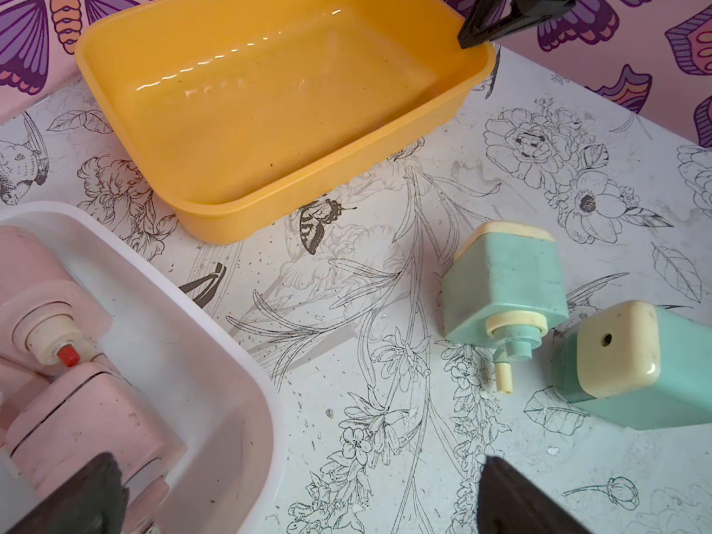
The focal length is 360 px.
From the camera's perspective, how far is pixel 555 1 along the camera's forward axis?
0.30m

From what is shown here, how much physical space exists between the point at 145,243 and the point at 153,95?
166 mm

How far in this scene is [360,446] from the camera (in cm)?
25.9

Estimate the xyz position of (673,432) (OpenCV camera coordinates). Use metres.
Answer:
(0.234, 0.117, 0.314)

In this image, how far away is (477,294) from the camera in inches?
10.27

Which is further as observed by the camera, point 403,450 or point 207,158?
point 207,158

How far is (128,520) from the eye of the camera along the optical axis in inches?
6.08

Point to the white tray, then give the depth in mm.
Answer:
(168, 345), 256 mm

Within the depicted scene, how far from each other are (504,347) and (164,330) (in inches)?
9.62

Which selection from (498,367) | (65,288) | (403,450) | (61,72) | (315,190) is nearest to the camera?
(65,288)

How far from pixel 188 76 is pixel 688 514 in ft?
1.78

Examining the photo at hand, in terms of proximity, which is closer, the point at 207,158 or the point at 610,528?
the point at 610,528

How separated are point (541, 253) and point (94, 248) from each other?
302mm

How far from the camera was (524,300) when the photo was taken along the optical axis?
24.7 cm

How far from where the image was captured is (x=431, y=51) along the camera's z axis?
1.369ft

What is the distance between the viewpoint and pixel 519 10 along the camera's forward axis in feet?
1.05

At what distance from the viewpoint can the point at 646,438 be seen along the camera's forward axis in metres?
0.31

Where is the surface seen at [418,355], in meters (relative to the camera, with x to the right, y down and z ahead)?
(0.047, 0.065, 0.298)
